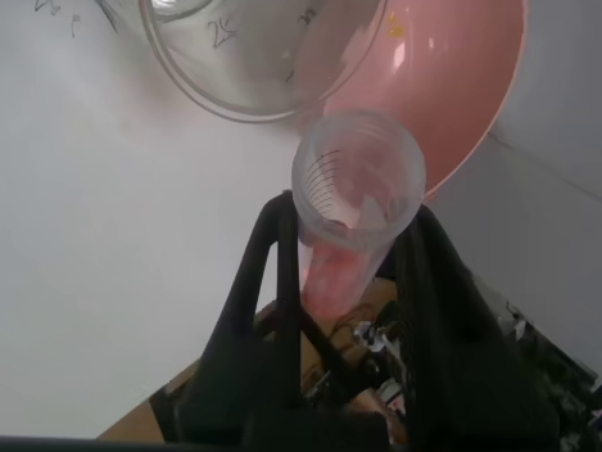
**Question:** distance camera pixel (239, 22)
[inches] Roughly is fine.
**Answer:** It's 9 in away.

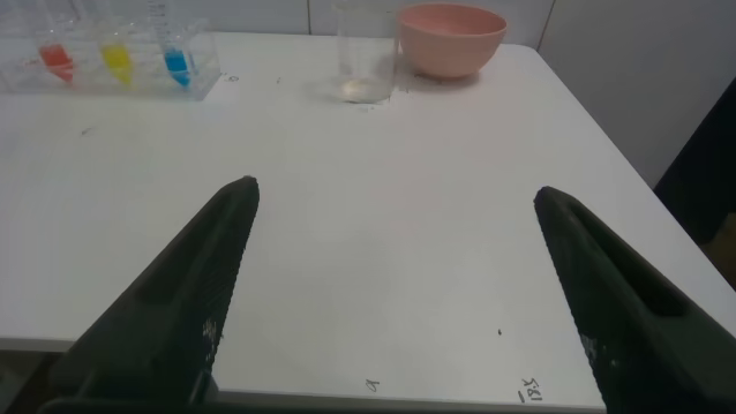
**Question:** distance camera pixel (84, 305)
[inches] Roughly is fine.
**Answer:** It's 10 in away.

